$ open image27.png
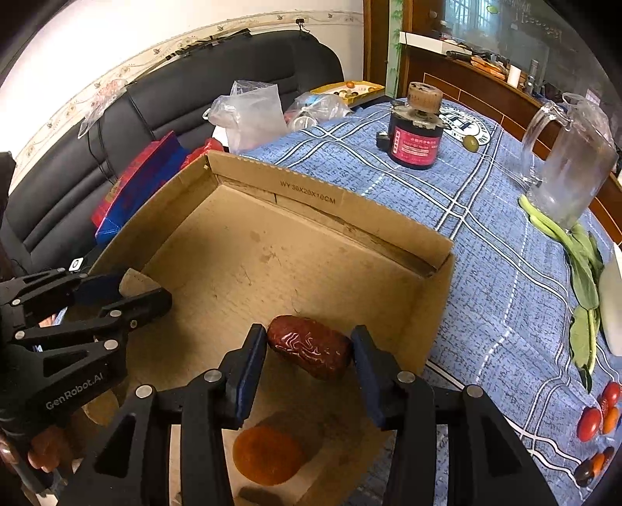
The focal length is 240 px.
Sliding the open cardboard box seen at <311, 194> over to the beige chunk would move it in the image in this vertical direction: down.
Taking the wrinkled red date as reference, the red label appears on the right side in the photo.
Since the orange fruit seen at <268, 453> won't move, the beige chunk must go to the right in the image to meet it.
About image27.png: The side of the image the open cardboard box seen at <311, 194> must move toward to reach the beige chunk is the left.
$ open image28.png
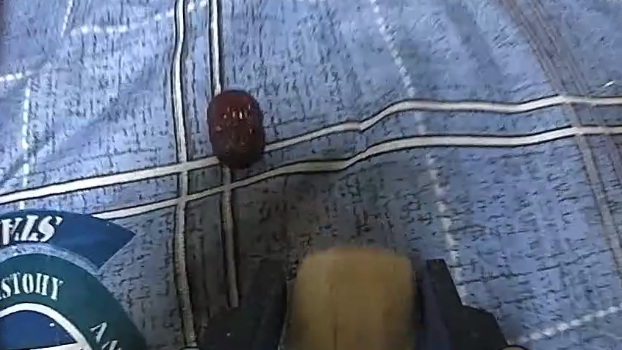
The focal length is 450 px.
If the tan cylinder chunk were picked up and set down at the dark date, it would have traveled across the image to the left.
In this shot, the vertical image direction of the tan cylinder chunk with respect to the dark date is down.
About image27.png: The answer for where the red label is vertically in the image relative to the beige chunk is up.
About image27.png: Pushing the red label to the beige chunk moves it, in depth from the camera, closer
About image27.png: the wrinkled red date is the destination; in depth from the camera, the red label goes closer
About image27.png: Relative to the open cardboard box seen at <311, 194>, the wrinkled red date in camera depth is closer.
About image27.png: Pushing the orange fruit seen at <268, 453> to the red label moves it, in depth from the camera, farther
